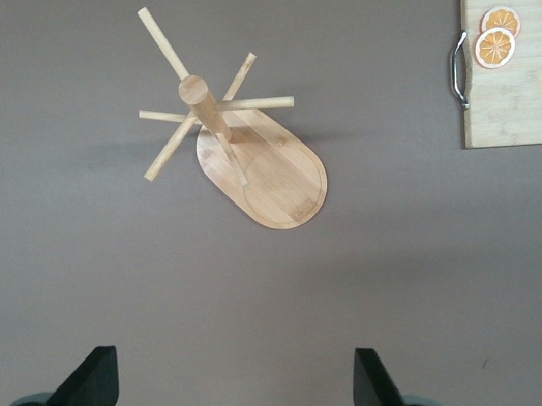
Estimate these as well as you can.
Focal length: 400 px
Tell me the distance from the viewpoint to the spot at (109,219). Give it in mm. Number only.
623
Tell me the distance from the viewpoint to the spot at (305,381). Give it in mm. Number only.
643
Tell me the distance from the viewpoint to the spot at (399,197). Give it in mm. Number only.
634
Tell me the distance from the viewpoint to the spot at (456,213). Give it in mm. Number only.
638
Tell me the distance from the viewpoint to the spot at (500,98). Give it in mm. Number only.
617
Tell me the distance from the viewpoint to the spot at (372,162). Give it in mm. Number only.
631
